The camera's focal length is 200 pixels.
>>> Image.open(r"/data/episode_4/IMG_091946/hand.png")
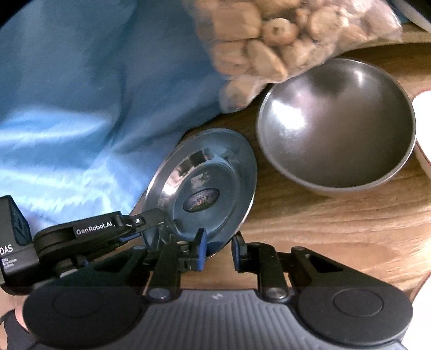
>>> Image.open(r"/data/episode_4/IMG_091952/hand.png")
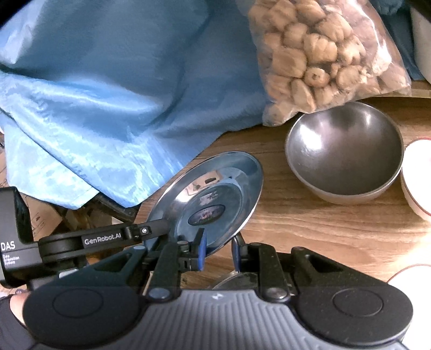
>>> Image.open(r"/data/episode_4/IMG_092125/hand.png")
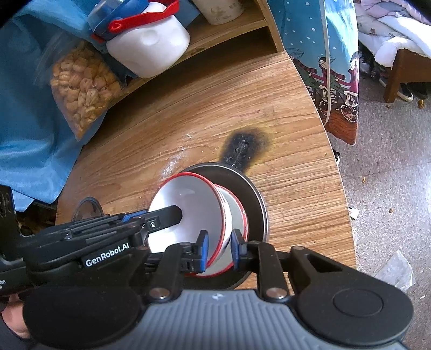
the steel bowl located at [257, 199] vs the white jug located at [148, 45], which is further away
white jug
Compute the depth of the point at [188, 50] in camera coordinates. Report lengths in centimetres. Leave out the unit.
25.4
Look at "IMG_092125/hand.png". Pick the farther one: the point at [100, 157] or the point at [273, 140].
point at [100, 157]
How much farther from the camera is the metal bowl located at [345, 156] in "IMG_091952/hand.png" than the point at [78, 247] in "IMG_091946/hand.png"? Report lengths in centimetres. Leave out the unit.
5.9
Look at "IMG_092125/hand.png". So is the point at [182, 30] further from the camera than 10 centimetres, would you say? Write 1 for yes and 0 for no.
1
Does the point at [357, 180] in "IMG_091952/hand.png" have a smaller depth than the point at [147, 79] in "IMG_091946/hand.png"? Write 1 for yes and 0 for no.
1
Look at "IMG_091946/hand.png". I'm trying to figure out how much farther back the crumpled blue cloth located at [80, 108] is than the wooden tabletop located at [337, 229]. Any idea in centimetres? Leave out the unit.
7.6
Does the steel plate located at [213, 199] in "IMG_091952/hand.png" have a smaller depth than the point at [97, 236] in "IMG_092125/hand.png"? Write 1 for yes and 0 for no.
0
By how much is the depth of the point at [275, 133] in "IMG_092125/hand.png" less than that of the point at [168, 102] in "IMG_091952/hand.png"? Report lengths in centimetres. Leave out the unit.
8.0
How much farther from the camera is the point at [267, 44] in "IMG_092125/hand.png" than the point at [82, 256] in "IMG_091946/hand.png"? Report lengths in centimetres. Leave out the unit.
14.3
